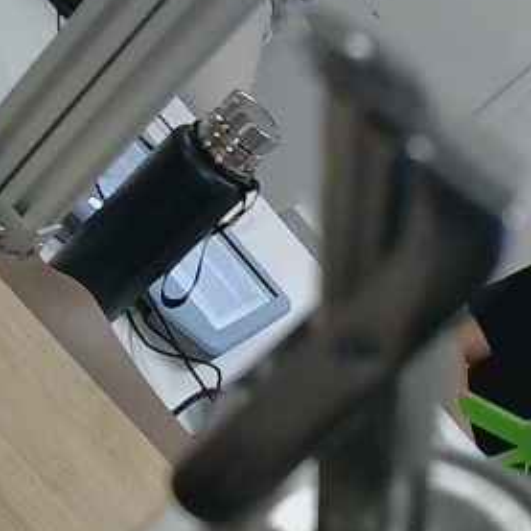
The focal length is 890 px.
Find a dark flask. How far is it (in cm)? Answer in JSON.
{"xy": [194, 177], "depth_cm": 62.1}
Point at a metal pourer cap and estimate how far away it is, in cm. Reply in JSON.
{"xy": [238, 131], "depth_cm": 61.8}
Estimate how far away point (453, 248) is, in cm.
11.5
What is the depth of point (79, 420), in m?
0.461
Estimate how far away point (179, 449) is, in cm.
53.6
